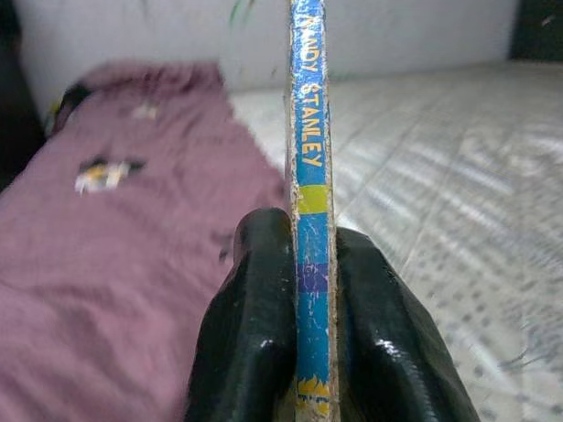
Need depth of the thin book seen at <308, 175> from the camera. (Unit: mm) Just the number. 77
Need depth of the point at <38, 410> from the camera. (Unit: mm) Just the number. 205
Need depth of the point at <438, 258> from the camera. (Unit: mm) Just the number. 358
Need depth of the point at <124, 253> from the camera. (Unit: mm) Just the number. 368
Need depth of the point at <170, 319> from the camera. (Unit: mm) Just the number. 271
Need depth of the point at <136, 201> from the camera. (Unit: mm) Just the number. 495
